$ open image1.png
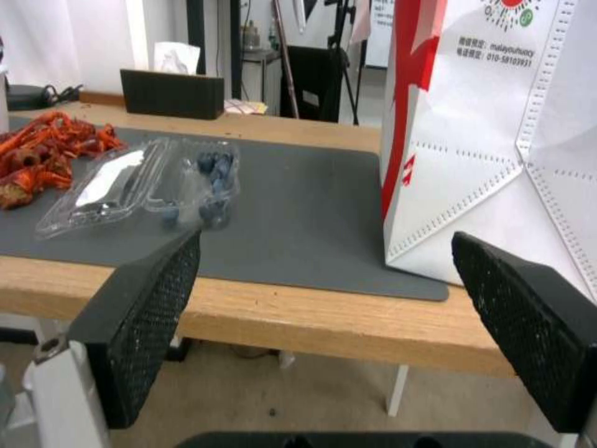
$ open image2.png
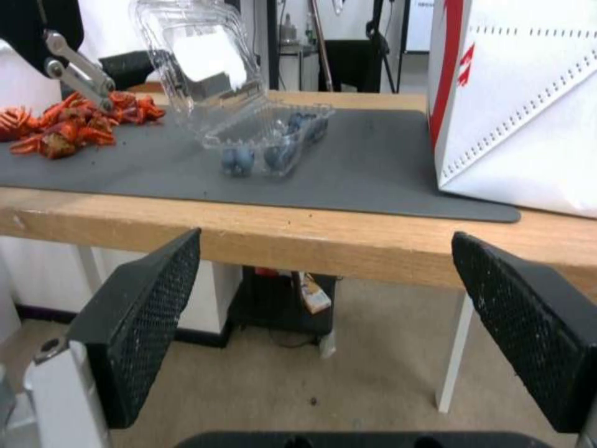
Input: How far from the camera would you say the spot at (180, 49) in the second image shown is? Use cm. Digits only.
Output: 27.5
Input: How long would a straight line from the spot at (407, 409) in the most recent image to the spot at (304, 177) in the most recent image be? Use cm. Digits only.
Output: 95.5
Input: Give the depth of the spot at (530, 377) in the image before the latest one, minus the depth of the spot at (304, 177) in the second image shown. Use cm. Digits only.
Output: -22.3
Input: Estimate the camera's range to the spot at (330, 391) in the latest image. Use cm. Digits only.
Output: 107.5
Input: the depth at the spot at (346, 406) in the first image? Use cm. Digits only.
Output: 112.4
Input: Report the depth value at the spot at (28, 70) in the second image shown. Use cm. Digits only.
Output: 43.3
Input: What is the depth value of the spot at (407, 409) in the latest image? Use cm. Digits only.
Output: 103.0
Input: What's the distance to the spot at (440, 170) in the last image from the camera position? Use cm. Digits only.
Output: 26.1
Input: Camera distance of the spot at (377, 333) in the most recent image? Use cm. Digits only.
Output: 129.0
